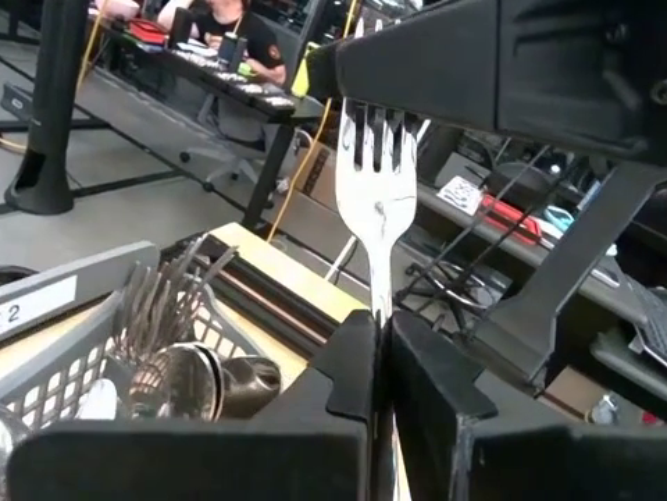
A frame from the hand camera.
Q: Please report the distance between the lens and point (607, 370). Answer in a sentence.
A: It's roughly 0.797 metres from the lens.
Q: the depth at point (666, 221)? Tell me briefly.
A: Roughly 2.600 metres from the viewpoint.
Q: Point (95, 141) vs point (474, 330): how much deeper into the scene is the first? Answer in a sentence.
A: That's about 2.284 metres.
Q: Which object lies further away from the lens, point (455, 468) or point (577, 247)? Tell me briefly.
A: Point (577, 247), I'd say.
